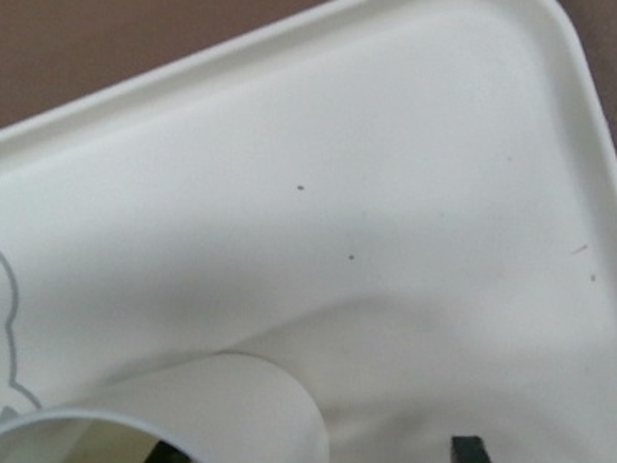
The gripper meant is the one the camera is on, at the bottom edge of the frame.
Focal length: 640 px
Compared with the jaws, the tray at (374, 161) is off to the right.
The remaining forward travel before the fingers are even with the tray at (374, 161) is 3 centimetres.
